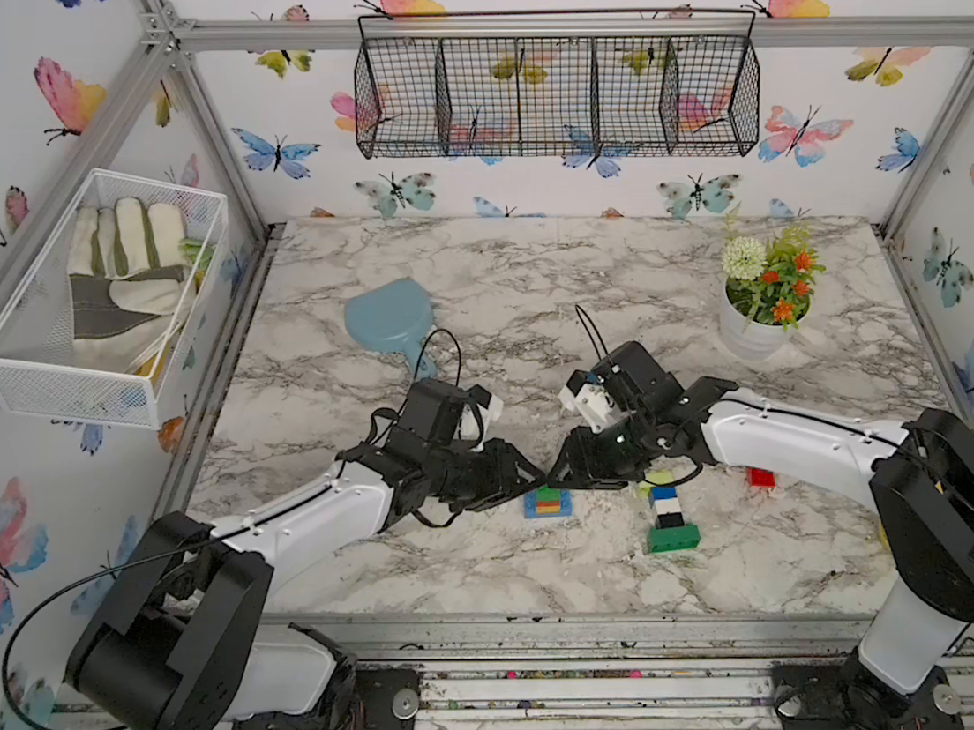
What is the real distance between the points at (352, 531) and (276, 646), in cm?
11.6
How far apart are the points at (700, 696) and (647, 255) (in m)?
0.689
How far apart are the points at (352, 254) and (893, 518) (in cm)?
96.7
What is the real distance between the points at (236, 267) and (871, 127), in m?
1.139
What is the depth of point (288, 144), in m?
1.123
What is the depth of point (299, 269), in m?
1.187
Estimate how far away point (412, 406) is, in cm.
70.5
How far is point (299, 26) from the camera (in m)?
0.950
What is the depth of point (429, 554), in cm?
86.6
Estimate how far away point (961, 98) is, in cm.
102.6
